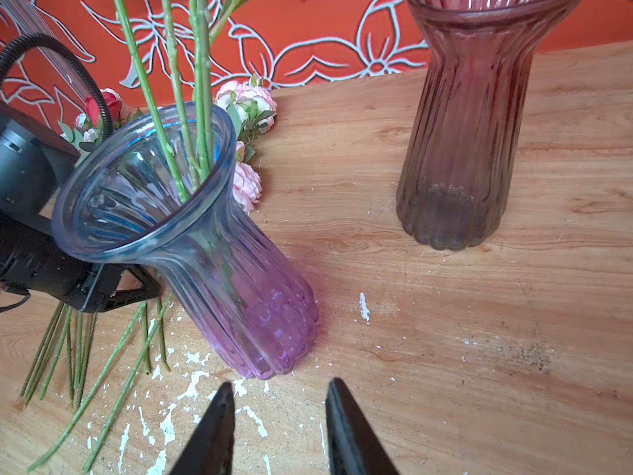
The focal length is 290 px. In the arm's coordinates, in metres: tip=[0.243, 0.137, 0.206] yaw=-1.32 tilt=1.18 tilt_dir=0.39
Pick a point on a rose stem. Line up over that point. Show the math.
Rose stem: pixel (120, 401)
Going straight down, the gripper lands at: (356, 452)
Gap right in the picture: about -0.248 m
Gap up in the picture: about 0.045 m
Picture right, in the arm's axes = (cos(yaw), sin(yaw)) = (cos(-1.32), sin(-1.32)) = (0.248, -0.969)
Picture up, in the arm's axes = (-sin(yaw), cos(yaw)) = (0.969, 0.248)
Move = gap right * picture right + gap up * picture up = -0.248 * (0.248, -0.969) + 0.045 * (0.969, 0.248) = (-0.018, 0.251) m
Goal = tip + move = (0.243, 0.137) + (-0.018, 0.251) = (0.225, 0.388) m
Length of the move = sqrt((-0.018)^2 + 0.251^2) = 0.252 m
Lined up before the move (within 0.02 m)? 0.252 >= 0.02, so no
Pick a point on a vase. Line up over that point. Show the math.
Vase: pixel (484, 18)
Going straight down, the gripper lands at: (356, 452)
Gap right in the picture: about 0.115 m
Gap up in the picture: about 0.157 m
Picture right, in the arm's axes = (cos(yaw), sin(yaw)) = (cos(-1.32), sin(-1.32)) = (0.248, -0.969)
Picture up, in the arm's axes = (-sin(yaw), cos(yaw)) = (0.969, 0.248)
Move = gap right * picture right + gap up * picture up = 0.115 * (0.248, -0.969) + 0.157 * (0.969, 0.248) = (0.181, -0.072) m
Goal = tip + move = (0.243, 0.137) + (0.181, -0.072) = (0.424, 0.065) m
Length of the move = sqrt(0.181^2 + (-0.072)^2) = 0.195 m
Lined up before the move (within 0.02 m)? 0.195 >= 0.02, so no
